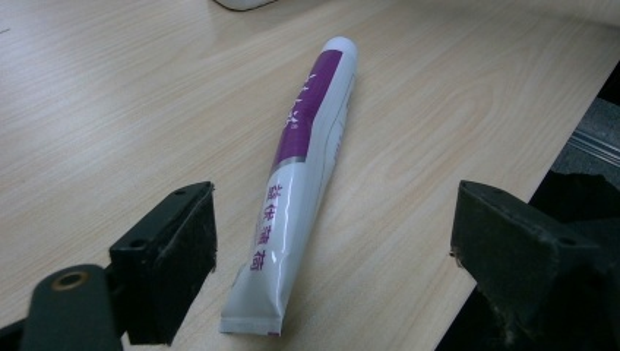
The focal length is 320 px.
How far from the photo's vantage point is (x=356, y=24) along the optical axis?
0.290 meters

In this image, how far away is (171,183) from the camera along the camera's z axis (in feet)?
0.574

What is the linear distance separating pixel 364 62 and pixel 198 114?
135 millimetres

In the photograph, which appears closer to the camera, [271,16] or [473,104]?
[473,104]

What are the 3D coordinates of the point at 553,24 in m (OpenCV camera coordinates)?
(0.237, -0.146, 0.304)

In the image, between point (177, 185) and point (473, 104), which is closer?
point (177, 185)

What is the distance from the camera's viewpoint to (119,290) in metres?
0.062

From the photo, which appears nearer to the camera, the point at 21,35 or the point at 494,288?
the point at 494,288

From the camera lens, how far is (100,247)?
0.491 feet

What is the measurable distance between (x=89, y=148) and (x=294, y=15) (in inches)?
8.26

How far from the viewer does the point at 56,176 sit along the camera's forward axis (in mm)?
175

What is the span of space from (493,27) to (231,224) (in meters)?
0.303

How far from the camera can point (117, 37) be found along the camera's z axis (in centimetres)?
26.6

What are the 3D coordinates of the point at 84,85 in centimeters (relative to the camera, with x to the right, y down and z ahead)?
(-16.1, -6.4, 22.5)

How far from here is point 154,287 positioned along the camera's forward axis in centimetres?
6.3

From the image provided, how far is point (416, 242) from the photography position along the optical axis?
0.513 ft

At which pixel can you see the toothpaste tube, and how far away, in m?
(304, 168), 0.147 m

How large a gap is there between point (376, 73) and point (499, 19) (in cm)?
16.6
